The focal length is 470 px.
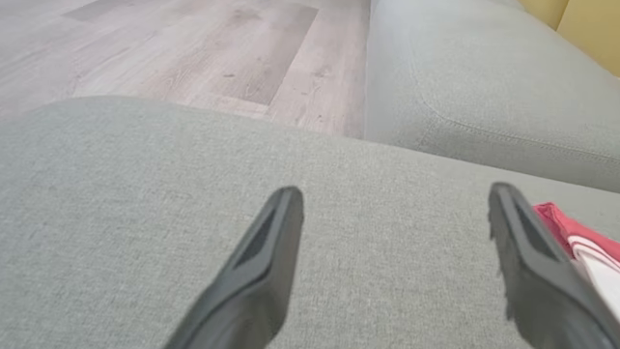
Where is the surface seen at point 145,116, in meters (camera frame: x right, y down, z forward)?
(-0.139, -0.050, 0.433)

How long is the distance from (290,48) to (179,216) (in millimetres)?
1535

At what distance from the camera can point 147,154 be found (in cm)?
37.2

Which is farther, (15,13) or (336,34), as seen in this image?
(336,34)

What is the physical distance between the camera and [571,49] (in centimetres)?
111.1

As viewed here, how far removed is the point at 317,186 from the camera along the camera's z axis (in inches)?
14.13

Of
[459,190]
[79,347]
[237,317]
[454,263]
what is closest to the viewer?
[237,317]

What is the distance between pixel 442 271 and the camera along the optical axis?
29.3cm

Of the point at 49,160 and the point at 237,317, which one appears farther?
the point at 49,160

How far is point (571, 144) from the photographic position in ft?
2.072

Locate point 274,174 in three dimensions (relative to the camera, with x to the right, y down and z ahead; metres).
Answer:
(-0.025, 0.000, 0.367)

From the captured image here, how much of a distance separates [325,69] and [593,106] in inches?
42.21

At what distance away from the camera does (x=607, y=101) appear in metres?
0.743

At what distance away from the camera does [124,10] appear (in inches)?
69.25

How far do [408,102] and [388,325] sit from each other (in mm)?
518

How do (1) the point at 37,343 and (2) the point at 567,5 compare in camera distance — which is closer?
(1) the point at 37,343

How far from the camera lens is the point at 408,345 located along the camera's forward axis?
0.243 meters

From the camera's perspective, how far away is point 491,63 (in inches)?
31.42

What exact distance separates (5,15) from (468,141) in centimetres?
147.4

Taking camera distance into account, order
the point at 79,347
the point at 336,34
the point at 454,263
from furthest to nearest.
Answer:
the point at 336,34
the point at 454,263
the point at 79,347

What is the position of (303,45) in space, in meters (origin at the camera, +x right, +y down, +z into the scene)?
(-0.020, -0.491, 1.819)

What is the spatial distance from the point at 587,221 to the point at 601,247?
0.407 ft

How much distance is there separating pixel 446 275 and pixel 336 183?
117 millimetres
